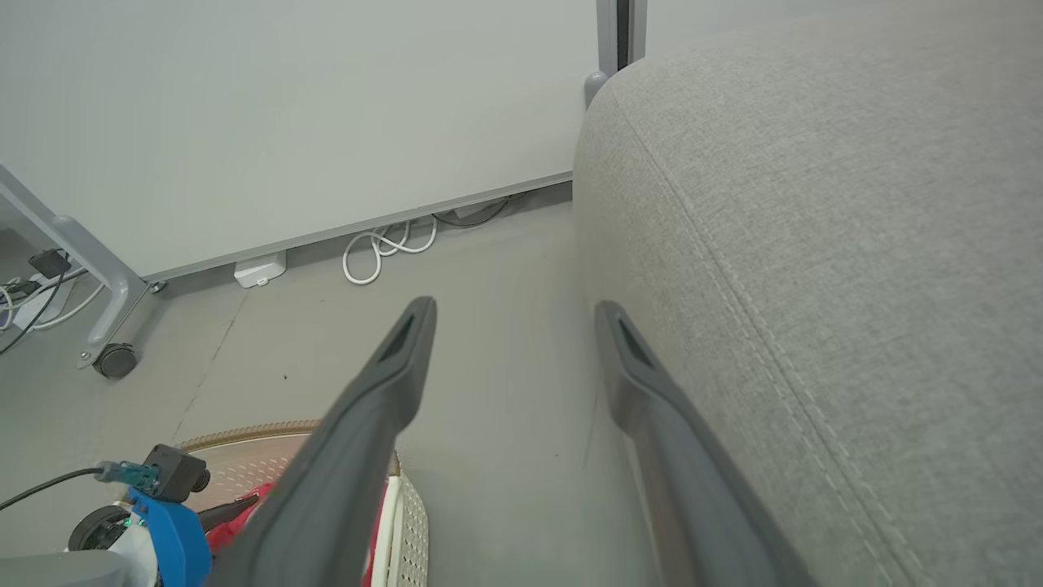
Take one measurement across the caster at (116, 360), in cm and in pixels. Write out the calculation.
True size ≈ 6.5 cm
Edge pixels: (106, 376), (128, 344)
Apparent size = √((128 - 106)² + (376 - 344)²) = 39 px
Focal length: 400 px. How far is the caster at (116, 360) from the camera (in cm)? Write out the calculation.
Distance = focal length · true size / apparent size = 400 · 6.5 / 39 = 66.7 cm
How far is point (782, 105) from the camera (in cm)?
22.6
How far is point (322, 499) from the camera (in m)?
0.058
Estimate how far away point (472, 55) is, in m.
0.572
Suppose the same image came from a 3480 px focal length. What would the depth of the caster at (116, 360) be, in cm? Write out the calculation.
Distance = focal length · true size / apparent size = 3480 · 6.5 / 39 = 580.0 cm
